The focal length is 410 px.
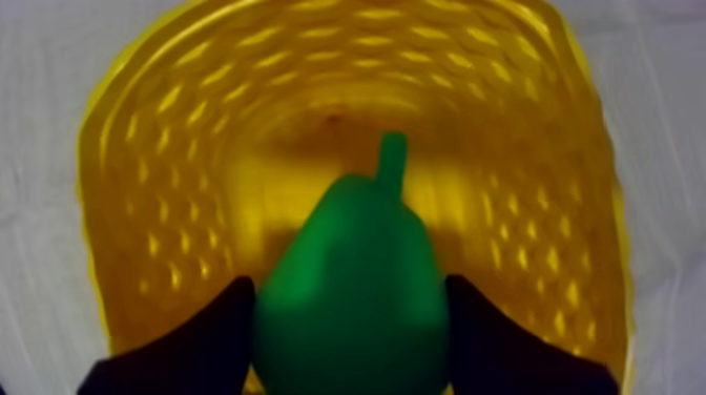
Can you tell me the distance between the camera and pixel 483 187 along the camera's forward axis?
8.13 inches

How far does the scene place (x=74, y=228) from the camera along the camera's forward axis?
20.8 centimetres

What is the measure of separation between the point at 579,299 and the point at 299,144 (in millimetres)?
157

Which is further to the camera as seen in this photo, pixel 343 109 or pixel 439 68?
pixel 343 109

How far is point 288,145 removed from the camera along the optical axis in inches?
8.47

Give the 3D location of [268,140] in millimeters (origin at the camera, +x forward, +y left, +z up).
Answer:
(214, 52, 32)

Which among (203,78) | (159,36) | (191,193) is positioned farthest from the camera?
(191,193)

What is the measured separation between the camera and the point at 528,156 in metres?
0.169

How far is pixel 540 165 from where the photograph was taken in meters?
0.163

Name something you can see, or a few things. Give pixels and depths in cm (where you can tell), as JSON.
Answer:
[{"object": "yellow basket", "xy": [147, 158], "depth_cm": 14.7}, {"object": "pear", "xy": [352, 279]}]

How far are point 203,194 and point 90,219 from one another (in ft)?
0.250

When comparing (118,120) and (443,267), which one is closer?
(118,120)

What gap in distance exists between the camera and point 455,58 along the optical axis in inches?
7.04

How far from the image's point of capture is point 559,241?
0.158m

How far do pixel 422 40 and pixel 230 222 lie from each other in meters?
0.132

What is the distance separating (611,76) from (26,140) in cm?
40.4

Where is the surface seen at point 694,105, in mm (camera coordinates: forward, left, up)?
(231, -252, 72)

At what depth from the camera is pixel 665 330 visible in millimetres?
218
